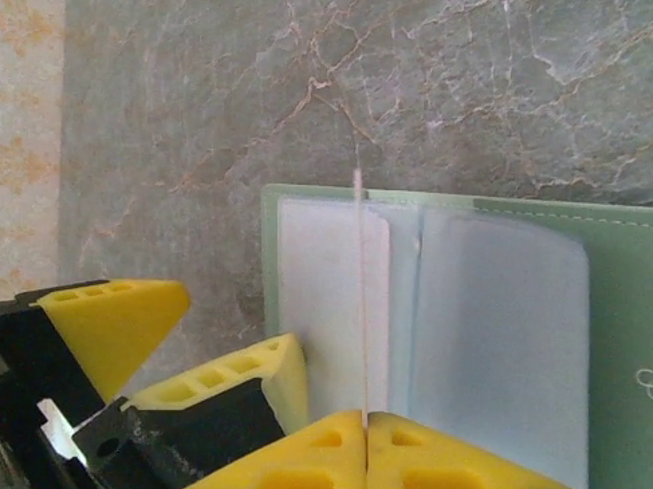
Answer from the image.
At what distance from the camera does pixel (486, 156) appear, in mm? around 139 mm
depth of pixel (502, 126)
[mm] around 134 mm
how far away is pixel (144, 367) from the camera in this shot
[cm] around 36.9 cm
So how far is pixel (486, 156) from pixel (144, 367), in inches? around 12.0 in
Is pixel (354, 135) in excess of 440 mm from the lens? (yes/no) no
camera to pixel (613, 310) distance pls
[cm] around 11.2 cm
